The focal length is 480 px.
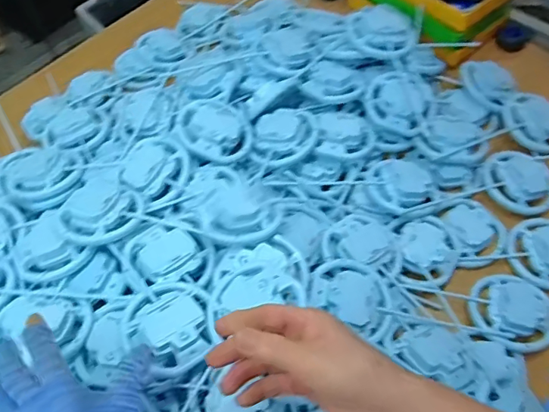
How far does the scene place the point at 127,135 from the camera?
744 millimetres

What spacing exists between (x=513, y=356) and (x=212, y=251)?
0.385 metres

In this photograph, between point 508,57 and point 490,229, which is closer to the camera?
point 490,229

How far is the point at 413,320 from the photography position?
0.568 m

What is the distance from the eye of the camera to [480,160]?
73.1 centimetres

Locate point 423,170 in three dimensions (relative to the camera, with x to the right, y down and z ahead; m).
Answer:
(0.217, -0.050, 0.720)

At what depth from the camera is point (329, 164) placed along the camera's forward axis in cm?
69.3

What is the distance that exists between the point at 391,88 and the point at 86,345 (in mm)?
538

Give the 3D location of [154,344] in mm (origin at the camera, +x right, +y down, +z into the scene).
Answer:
(-117, 135, 454)

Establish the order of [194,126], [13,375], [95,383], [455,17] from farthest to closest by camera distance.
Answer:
1. [455,17]
2. [194,126]
3. [95,383]
4. [13,375]

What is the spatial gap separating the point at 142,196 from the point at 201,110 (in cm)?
15.7

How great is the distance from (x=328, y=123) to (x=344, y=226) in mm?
172

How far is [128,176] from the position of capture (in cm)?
62.8

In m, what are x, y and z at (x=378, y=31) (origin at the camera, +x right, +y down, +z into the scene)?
(0.155, -0.261, 0.763)

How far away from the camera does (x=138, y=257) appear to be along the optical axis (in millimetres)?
546

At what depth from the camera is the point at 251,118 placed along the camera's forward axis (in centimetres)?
70.7

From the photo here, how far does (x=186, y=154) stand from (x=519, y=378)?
48.3cm

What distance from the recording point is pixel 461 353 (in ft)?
1.820

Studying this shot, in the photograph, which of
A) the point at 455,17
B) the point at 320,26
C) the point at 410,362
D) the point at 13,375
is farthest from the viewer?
the point at 320,26

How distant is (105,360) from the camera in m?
0.466

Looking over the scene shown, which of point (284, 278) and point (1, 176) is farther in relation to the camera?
point (1, 176)

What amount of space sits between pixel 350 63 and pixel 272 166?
226 millimetres

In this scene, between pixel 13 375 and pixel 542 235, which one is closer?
pixel 13 375
